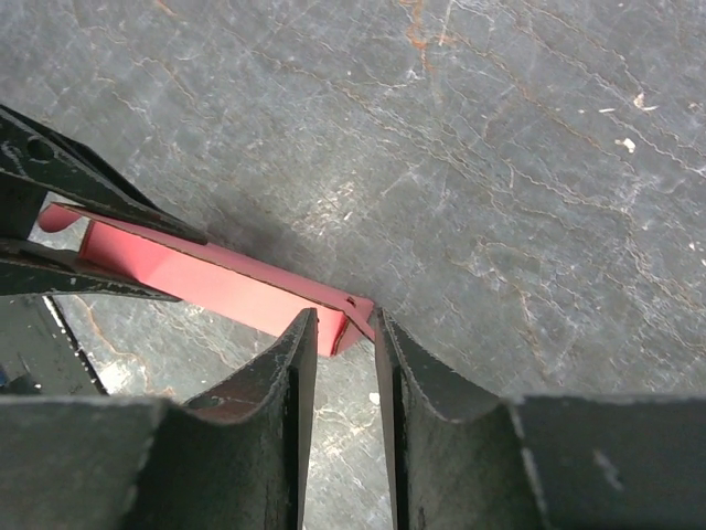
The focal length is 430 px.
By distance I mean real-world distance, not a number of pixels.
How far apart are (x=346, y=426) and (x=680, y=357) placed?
0.19m

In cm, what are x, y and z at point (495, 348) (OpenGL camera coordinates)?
(8.2, -4.7, -24.5)

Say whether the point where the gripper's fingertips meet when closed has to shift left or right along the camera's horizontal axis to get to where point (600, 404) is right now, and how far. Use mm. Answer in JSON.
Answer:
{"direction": "right", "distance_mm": 22}

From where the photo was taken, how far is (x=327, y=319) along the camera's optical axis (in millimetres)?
175

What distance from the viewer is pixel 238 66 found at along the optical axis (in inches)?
11.06

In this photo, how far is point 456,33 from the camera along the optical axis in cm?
25.7

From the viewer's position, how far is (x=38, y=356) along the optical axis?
29.5cm

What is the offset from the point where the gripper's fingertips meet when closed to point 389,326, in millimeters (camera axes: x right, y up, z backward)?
(13, 1, 26)

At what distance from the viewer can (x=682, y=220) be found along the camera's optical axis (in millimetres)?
232

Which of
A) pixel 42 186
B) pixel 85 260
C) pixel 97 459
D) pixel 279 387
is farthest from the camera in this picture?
pixel 85 260

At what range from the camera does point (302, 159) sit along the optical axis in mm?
270

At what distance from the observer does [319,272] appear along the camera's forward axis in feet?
0.87

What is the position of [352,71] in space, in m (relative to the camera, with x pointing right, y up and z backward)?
(0.001, 0.121, -0.267)

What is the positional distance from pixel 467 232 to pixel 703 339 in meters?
0.14

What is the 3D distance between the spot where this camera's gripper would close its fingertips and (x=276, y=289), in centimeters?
4.1

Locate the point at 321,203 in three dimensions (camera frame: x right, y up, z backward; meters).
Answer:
(-0.018, 0.038, -0.267)

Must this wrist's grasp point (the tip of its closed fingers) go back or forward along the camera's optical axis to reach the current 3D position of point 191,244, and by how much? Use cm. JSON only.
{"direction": "forward", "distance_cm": 5.2}

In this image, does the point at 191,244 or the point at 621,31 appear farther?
the point at 621,31

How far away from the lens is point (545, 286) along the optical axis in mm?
242

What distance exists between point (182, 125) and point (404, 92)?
14.7cm

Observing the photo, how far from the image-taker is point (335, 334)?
175mm

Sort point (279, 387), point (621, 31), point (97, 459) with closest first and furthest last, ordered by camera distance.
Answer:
point (97, 459), point (279, 387), point (621, 31)

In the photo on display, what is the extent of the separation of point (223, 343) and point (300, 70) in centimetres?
18.1

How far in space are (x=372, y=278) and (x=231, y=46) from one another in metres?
0.18

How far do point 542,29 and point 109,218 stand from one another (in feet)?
0.83

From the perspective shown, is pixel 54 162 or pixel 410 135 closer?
pixel 54 162

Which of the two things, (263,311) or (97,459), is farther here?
(263,311)
